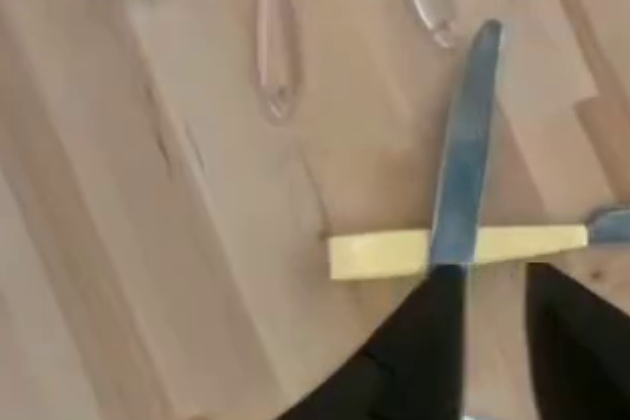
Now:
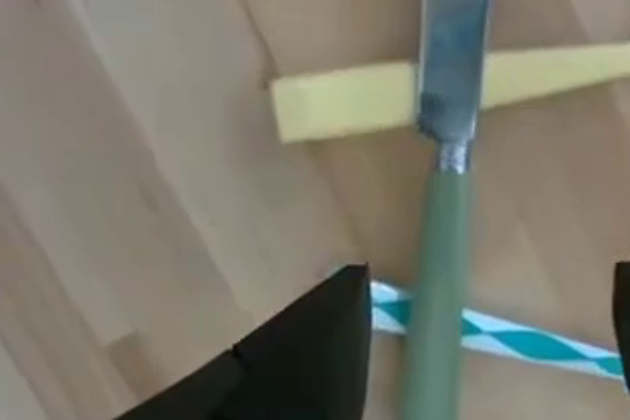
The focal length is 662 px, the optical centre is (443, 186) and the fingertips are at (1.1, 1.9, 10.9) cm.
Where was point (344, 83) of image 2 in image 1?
[378, 242]
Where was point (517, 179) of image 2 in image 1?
[498, 317]
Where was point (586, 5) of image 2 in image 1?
[551, 197]
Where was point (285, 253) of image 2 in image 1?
[320, 360]
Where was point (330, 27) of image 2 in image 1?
[371, 203]
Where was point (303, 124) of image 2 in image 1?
[348, 268]
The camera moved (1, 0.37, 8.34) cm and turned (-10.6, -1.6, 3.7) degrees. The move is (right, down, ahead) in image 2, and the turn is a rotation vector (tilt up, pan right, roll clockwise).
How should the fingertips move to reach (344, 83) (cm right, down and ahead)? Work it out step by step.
In image 1: (378, 242)
Lens distortion: small
Without the rotation = (378, 242) rotated by (10.6, 1.6, -3.7) degrees = (396, 123)
Parallax in x = 396 - 344 = 52 px
Pixels from centre = 396 - 443 = -47 px
Depth = (focal length * move right - pixels from centre * move ahead) / parallax = (662 * 1 - (-47) * 8.34) / 52 = (662 - (-391.98)) / 52 = 1053.98 / 52 = 20.3 cm
Right of the camera = (x - centre x) * depth / focal length = (344 - 443) * 20.3 / 662 = -3.0 cm
Down from the camera = (y - centre y) * depth / focal length = (83 - 186) * 20.3 / 662 = -3.2 cm
From the fingertips = (right, down, depth) - fingertips = (-3.0, -3.2, 20.3) - (1.1, 1.9, 10.9) = (-4.1, -5.1, 9.4) cm
If I closed now, would that point be between the fingertips? no
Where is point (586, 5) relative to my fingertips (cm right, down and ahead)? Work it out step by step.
In image 1: (551, 197)
Lens distortion: small
Without the rotation = (551, 197) rotated by (10.6, 1.6, -3.7) degrees = (568, 65)
Parallax in y = 65 - 5 = 60 px
Pixels from centre = 65 - 186 = -121 px
Depth = (focal length * move down - pixels from centre * move ahead) / parallax = (662 * 0.37 - (-121) * 8.34) / 60 = (244.94 - (-1009.14)) / 60 = 1254.08 / 60 = 20.9 cm
Right of the camera = (x - centre x) * depth / focal length = (586 - 443) * 20.9 / 662 = 4.5 cm
Down from the camera = (y - centre y) * depth / focal length = (5 - 186) * 20.9 / 662 = -5.7 cm
From the fingertips = (right, down, depth) - fingertips = (4.5, -5.7, 20.9) - (1.1, 1.9, 10.9) = (3.4, -7.6, 10.0) cm
If I closed now, would that point be between the fingertips? no
